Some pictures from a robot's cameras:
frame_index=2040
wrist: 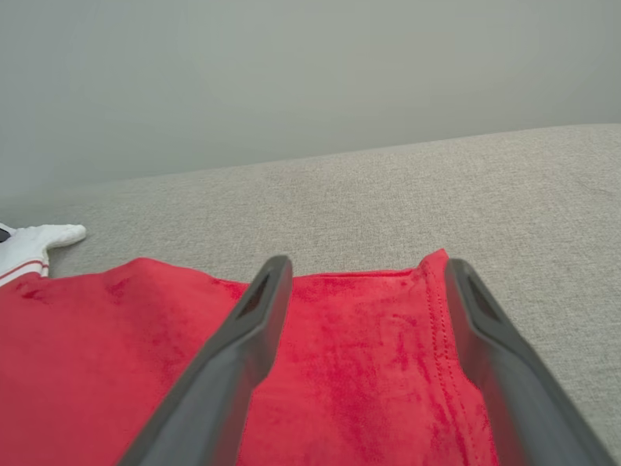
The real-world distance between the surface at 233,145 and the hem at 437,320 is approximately 52 cm.
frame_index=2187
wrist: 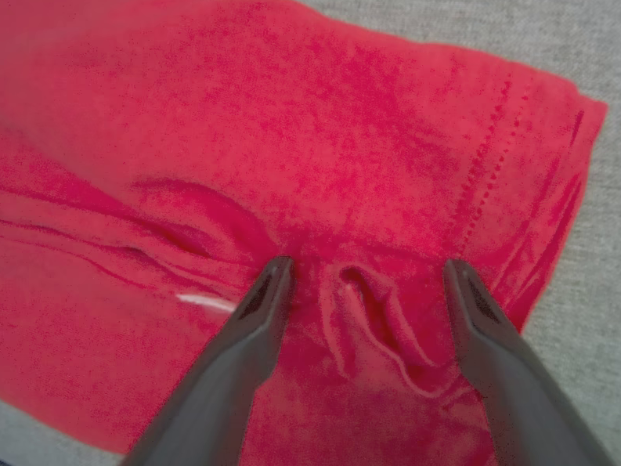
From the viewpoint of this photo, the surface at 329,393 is 11 cm away.
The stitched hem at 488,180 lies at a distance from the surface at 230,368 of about 7 cm.
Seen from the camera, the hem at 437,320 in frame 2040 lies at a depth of 18 cm.
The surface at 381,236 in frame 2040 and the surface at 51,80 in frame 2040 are 62 cm apart.
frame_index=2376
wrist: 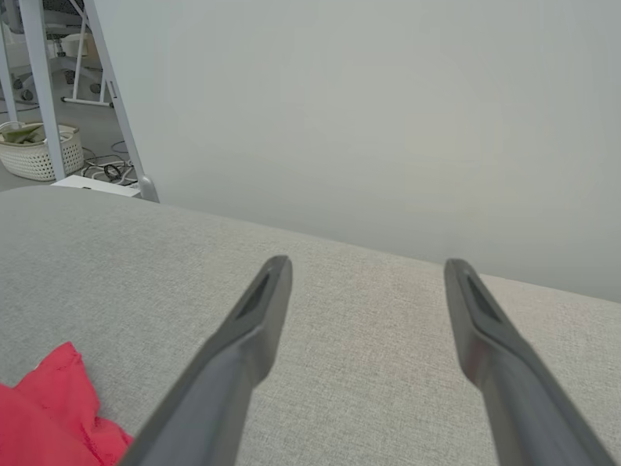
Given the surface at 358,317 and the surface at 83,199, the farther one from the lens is the surface at 83,199.
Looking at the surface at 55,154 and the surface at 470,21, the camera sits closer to the surface at 470,21.
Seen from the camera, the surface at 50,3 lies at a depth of 196 cm.
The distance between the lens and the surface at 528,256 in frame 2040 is 21 cm.
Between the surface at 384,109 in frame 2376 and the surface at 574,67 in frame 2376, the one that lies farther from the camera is the surface at 384,109 in frame 2376.
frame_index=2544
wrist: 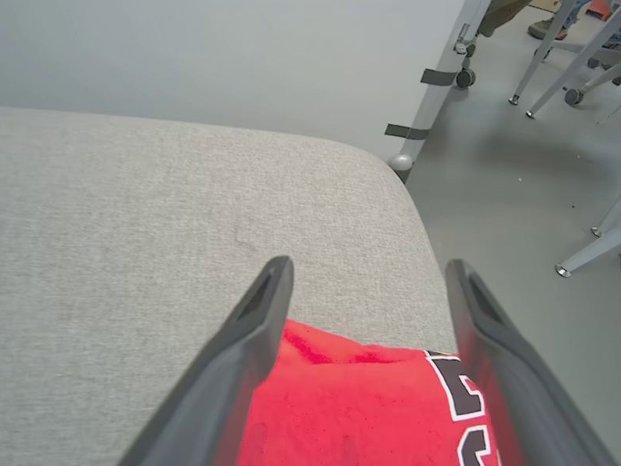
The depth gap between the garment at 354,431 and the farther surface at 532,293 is 71 cm.
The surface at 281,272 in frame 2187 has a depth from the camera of 10 cm.
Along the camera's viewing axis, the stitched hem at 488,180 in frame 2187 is 9 cm out.
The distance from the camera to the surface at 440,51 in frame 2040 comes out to 48 cm.
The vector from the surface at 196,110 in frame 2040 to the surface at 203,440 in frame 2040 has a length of 60 cm.
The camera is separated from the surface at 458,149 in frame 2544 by 121 cm.
